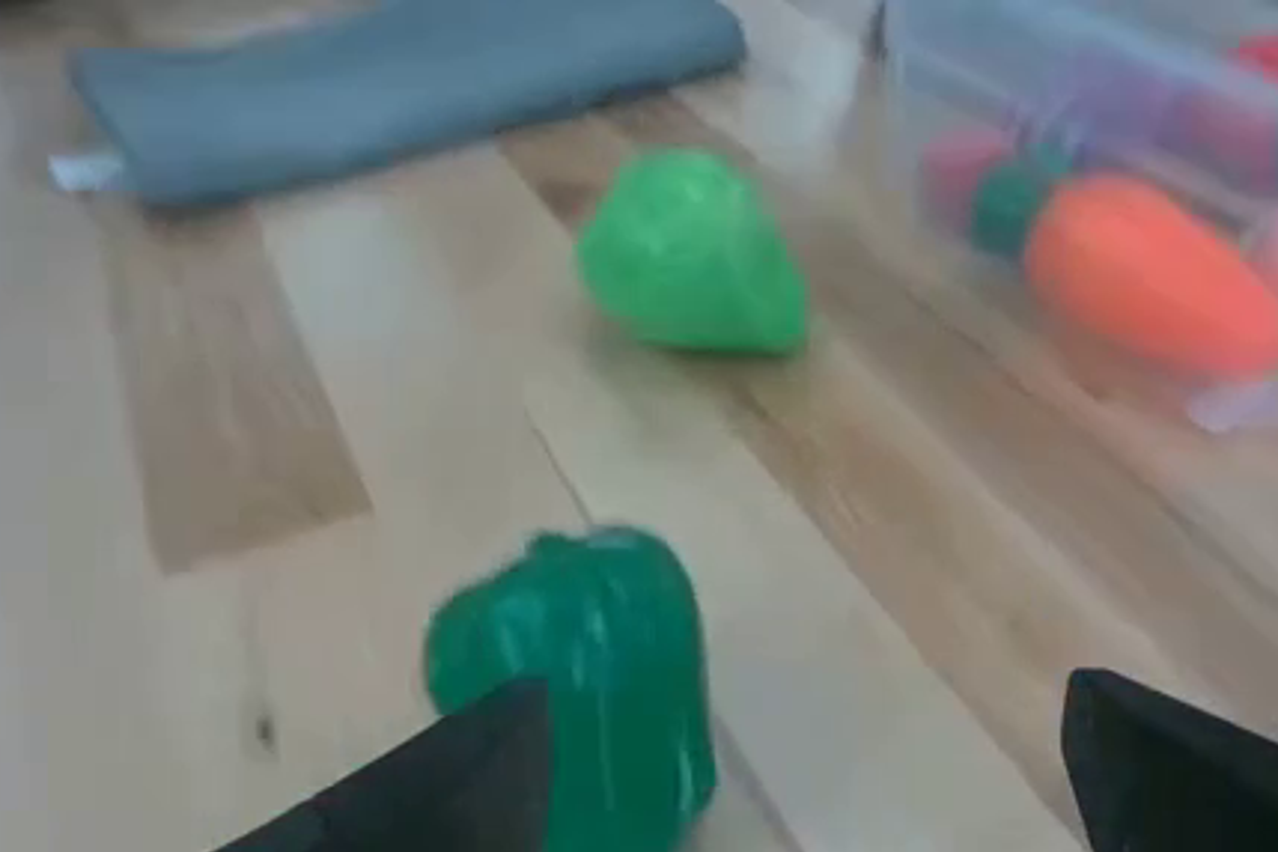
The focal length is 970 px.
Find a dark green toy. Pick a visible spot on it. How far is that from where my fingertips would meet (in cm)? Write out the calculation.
Where the fingertips would meet: pixel (813, 706), depth ~ 10.9 cm
Dark green toy: pixel (579, 621), depth ~ 14.5 cm
Ahead = object depth - fingertip depth = 14.5 - 10.9 = 3.6 cm
Right of the fingertips ~ -3.1 cm
Down from the fingertips ~ -0.7 cm
Straight-line distance = sqrt(ahead**2 + right**2 + down**2) = sqrt(3.6**2 + (-3.1)**2 + (-0.7)**2) = 4.8 cm
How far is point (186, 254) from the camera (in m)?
0.296
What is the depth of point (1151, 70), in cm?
20.8
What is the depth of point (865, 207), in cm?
32.5
